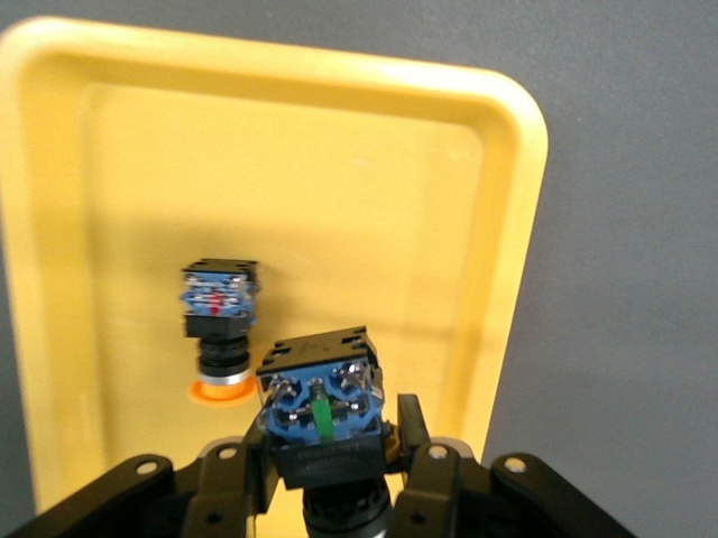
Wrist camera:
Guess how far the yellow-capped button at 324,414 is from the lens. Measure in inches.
Approximately 5.0 inches
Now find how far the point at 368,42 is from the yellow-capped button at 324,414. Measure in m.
Approximately 0.188 metres
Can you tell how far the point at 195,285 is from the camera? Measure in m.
Approximately 0.226 metres
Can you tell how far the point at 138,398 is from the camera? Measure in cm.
Approximately 27.9 centimetres
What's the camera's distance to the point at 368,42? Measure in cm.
Approximately 22.3 centimetres
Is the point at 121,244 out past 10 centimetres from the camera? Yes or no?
Yes
